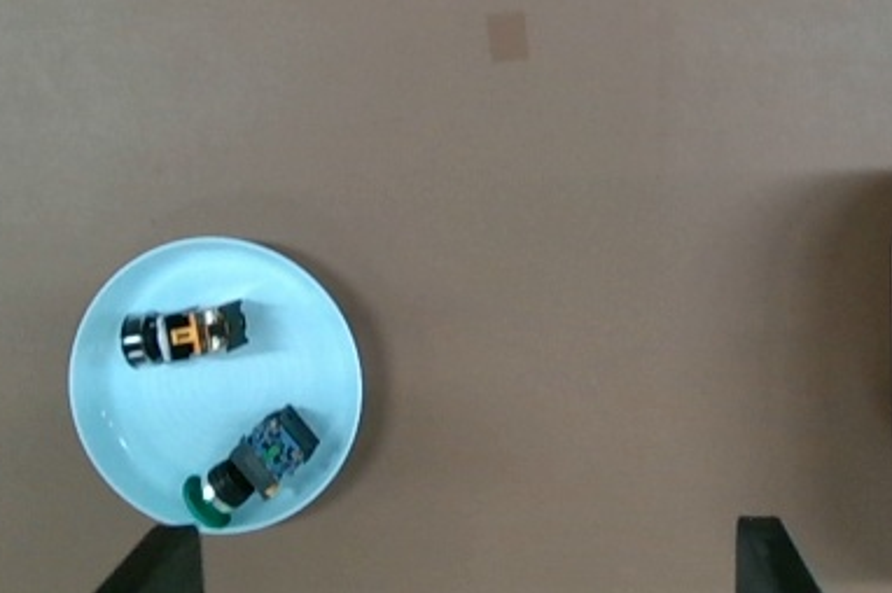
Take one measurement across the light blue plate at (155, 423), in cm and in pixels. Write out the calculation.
Actual size ≈ 18.3 cm
Opposite edges: (71, 386), (360, 386)
Apparent size = 360 − 71 = 289 px
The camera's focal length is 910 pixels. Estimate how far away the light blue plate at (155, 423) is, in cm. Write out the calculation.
Depth = focal length × actual size / apparent size = 910 × 18.3 / 289 = 57.6 cm
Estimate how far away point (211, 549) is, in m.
0.579
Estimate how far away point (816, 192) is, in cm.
55.0
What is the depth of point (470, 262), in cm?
56.3
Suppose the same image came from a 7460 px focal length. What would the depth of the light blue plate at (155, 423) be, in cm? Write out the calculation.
Depth = focal length × actual size / apparent size = 7460 × 18.3 / 289 = 472.4 cm
